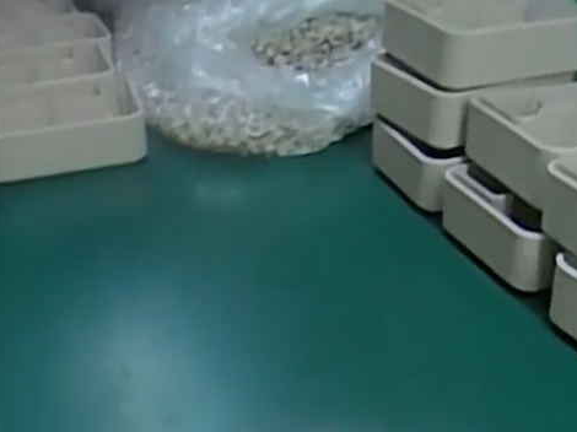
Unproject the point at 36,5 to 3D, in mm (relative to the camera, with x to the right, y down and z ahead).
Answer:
(-279, -233, 902)

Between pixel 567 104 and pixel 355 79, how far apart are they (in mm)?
170

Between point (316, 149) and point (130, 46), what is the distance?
0.815 ft

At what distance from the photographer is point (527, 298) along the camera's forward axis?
1.600 ft

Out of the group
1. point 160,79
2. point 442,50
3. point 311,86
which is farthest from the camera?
point 160,79

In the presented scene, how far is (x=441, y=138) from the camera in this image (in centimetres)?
54.8

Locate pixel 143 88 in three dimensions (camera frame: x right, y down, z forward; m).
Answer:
(-0.127, -0.111, 0.713)

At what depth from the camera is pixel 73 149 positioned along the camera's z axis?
617mm

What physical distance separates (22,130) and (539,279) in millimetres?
379

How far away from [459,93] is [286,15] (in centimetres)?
28.3

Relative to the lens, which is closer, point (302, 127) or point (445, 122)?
point (445, 122)

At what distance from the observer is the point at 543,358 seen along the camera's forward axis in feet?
1.585

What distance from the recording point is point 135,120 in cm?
63.0

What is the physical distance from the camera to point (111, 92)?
679 millimetres

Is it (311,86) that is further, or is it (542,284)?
(311,86)

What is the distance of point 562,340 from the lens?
45.9 centimetres

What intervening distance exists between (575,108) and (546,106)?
0.057 ft

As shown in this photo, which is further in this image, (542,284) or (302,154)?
(302,154)

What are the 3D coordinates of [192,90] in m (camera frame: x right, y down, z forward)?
(-0.077, -0.101, 0.652)

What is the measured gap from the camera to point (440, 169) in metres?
0.542

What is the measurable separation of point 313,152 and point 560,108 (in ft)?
0.691

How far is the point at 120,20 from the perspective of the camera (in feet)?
2.703

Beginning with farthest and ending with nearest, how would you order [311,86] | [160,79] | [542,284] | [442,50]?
1. [160,79]
2. [311,86]
3. [442,50]
4. [542,284]
